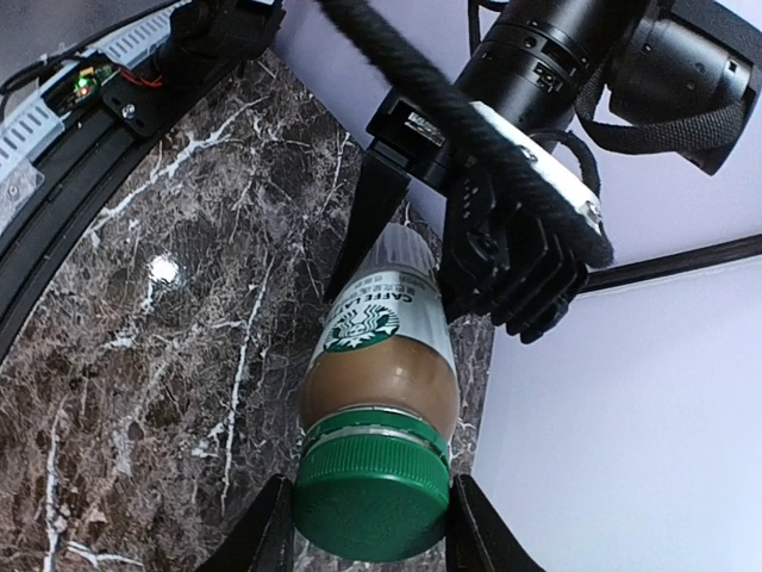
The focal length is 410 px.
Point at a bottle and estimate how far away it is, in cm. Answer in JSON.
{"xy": [379, 399], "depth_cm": 10.3}
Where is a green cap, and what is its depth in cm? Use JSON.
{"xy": [372, 491], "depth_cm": 8.3}
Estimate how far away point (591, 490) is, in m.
0.56
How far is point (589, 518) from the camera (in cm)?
52.6
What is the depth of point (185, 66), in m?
0.34
